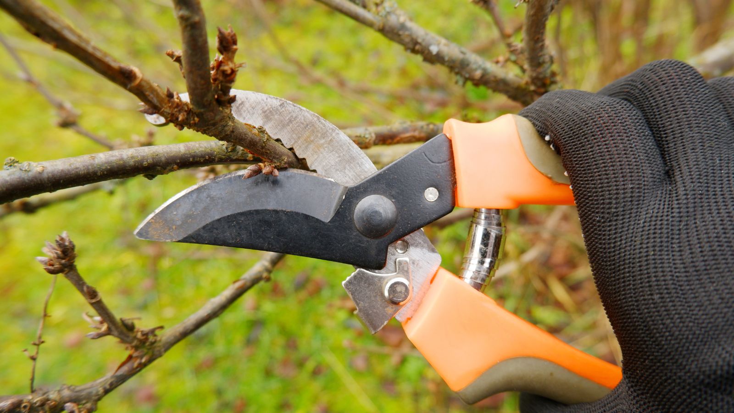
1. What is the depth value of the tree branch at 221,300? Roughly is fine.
approx. 0.20 m
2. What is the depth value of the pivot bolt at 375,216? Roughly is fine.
approx. 0.17 m
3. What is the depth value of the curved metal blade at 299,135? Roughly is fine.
approx. 0.17 m
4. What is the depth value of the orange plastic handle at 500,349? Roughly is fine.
approx. 0.18 m
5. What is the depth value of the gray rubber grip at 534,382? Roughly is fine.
approx. 0.18 m
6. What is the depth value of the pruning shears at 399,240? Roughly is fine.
approx. 0.18 m
